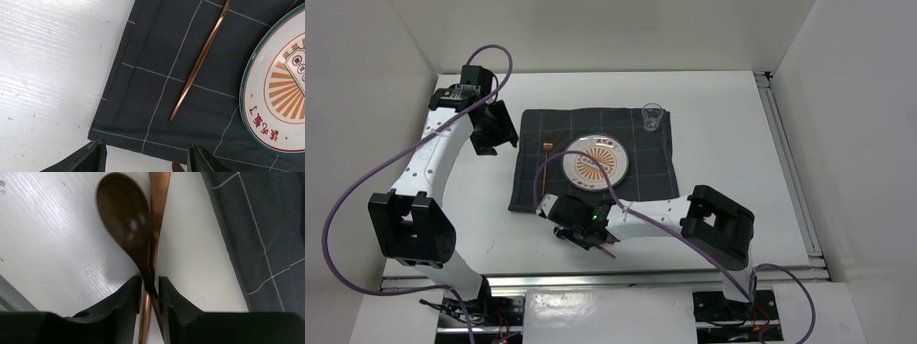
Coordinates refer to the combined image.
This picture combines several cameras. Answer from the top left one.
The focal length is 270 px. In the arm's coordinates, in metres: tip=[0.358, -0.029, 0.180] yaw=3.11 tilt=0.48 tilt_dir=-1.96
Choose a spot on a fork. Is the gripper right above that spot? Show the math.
Fork: at (211, 33)
Spot straight below the gripper: (124, 72)
Gap right in the image ≈ 0.094 m
Gap up in the image ≈ 0.038 m
Image right, in the arm's axes = (cos(yaw), sin(yaw)) = (cos(3.11), sin(3.11)) = (-1.000, 0.032)
Image up, in the arm's axes = (-sin(yaw), cos(yaw)) = (-0.032, -1.000)
Move = gap right · image right + gap up · image up = 0.094 · (-1.000, 0.032) + 0.038 · (-0.032, -1.000) = (-0.095, -0.035) m
Goal = tip + move = (0.358, -0.029) + (-0.095, -0.035) = (0.263, -0.064) m
Distance to move = √((-0.095)² + (-0.035)²) = 0.101 m
Lined up (within 0.02 m)? 0.101 ≥ 0.02, so no
